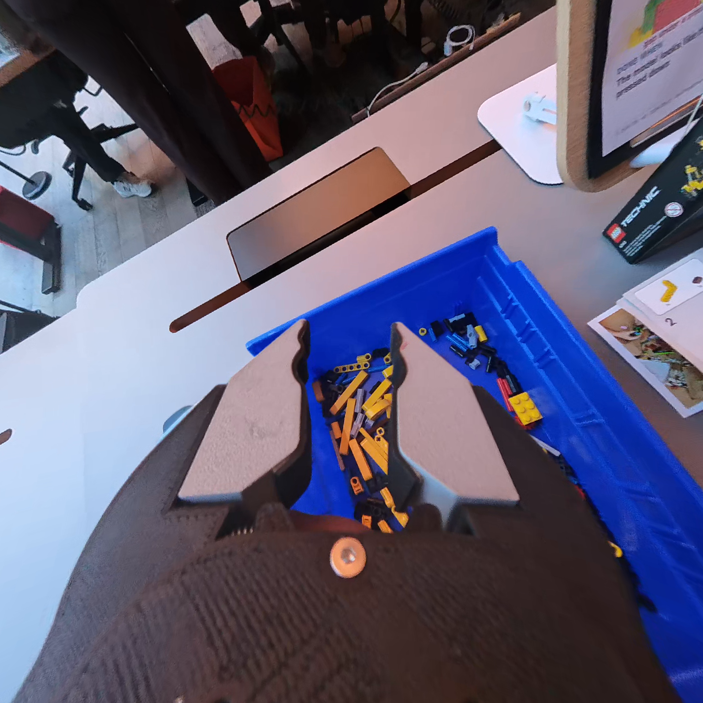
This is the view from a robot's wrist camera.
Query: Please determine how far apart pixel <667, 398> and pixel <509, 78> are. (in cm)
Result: approx. 43.4 centimeters
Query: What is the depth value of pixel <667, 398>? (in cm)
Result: approx. 24.0 centimeters
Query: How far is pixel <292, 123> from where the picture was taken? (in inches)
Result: approx. 62.9 inches
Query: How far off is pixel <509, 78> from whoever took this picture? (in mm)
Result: approx. 394 millimeters
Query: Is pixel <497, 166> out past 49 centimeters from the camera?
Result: no
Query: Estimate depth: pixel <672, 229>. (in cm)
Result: approx. 23.3 centimeters
